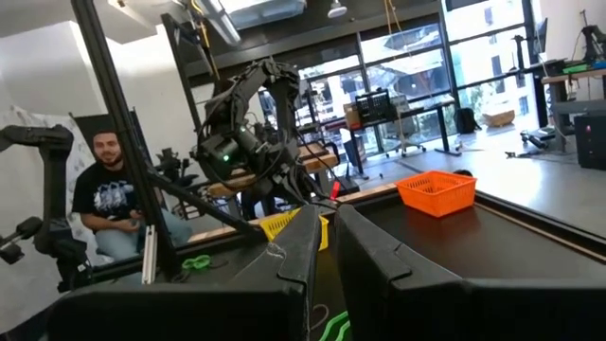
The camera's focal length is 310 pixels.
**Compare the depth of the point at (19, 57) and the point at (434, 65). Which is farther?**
The point at (434, 65).

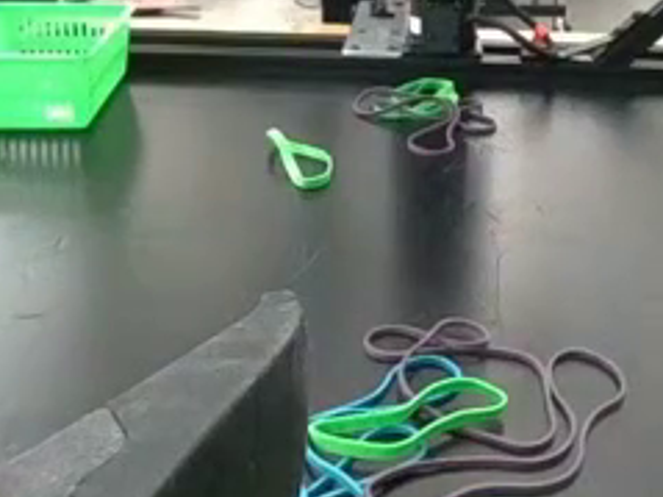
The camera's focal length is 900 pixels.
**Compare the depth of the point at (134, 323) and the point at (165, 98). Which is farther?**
The point at (165, 98).

